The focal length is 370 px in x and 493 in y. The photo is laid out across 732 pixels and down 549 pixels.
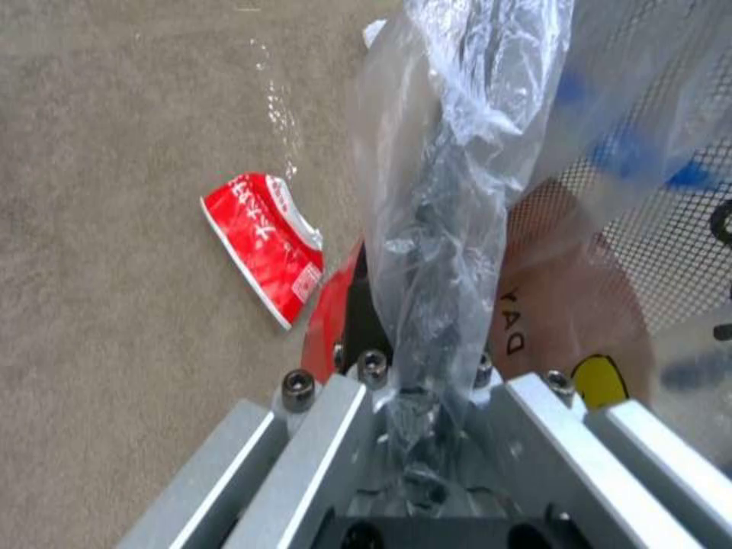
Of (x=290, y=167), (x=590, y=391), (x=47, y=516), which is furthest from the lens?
(x=290, y=167)

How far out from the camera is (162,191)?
48.2cm

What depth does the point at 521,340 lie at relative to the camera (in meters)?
0.248

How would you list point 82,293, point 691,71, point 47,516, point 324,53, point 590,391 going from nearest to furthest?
point 691,71 < point 590,391 < point 47,516 < point 82,293 < point 324,53

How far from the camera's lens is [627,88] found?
0.170 meters

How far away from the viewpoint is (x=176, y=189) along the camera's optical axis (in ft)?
1.601

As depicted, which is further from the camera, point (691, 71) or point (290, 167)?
point (290, 167)

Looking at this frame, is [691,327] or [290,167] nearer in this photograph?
[691,327]

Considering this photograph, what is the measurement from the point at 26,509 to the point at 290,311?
298mm

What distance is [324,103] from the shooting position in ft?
1.942

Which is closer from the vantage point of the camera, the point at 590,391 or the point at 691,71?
the point at 691,71

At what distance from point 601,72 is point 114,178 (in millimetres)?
519

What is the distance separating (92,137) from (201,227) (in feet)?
0.521

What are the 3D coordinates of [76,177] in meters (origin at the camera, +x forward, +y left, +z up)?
(0.454, 0.354, 0.089)

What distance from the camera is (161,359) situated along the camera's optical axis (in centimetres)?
43.6

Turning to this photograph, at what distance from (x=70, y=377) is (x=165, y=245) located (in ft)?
0.482

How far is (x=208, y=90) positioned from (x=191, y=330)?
26.2 cm

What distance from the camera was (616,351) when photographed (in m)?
0.209

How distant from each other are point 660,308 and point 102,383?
50.3cm

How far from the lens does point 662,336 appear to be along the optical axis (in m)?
0.192

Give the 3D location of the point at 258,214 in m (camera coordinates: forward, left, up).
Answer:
(0.481, 0.138, 0.058)

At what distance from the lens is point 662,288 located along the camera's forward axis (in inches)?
7.51

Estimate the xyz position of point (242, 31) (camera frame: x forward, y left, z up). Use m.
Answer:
(0.574, 0.190, 0.282)
